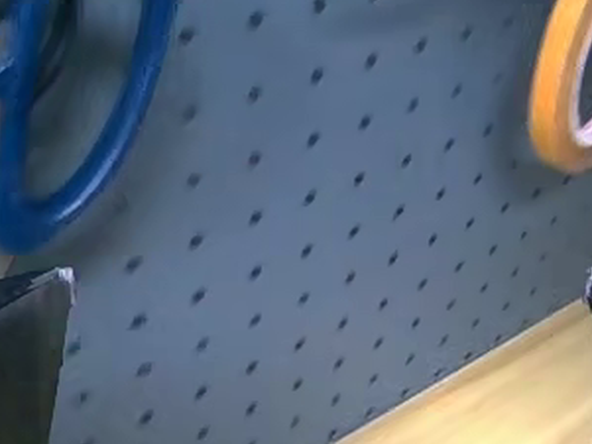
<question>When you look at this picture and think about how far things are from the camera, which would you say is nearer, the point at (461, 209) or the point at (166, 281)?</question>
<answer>point at (166, 281)</answer>
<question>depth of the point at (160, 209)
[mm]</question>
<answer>263</answer>
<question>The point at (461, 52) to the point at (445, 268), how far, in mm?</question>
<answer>123</answer>
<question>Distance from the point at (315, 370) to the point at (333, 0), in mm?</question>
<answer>182</answer>
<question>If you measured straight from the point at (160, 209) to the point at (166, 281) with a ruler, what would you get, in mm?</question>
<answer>33</answer>
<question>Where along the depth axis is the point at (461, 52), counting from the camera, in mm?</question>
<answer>317</answer>
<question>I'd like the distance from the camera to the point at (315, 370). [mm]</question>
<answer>372</answer>
